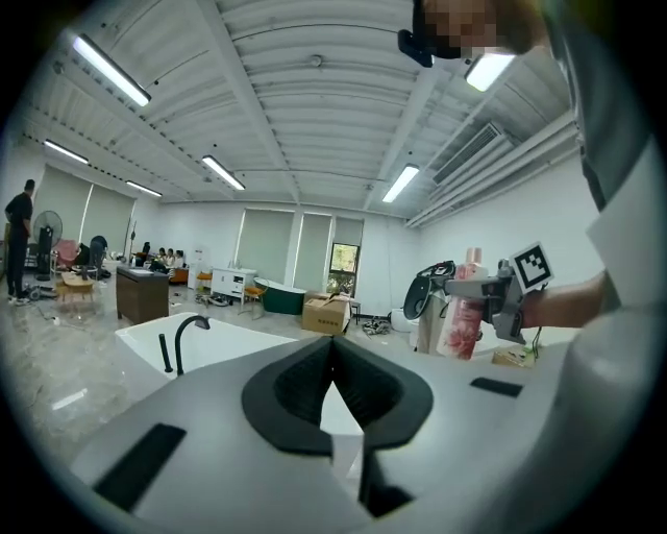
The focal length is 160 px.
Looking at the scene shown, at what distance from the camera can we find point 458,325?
18.1cm

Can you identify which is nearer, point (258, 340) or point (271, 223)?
point (258, 340)

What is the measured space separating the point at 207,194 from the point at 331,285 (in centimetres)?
439.9

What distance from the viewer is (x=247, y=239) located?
3870mm

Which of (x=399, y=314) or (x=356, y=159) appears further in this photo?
(x=399, y=314)

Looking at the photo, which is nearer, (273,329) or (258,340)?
(258,340)

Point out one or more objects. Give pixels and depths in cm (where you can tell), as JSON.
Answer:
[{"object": "faucet", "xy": [178, 349]}, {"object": "held bottle", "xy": [459, 313], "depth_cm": 18.4}, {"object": "tub", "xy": [140, 337]}]

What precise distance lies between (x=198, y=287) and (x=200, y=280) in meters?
0.57

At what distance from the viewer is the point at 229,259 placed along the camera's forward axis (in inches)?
147.85

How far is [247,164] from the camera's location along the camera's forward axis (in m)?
2.41

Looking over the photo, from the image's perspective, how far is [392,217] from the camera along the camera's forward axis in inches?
155.12

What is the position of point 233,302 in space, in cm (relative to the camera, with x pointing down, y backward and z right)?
(92.2, -321.6, -226.3)

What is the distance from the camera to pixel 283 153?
215.2 centimetres

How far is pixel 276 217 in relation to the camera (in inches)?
155.25

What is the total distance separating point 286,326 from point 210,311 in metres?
1.49

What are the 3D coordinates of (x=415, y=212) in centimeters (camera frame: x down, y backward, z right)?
(-128.6, -360.6, 209.5)

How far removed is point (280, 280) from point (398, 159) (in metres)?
3.56

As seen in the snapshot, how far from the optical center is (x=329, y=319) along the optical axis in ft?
8.30
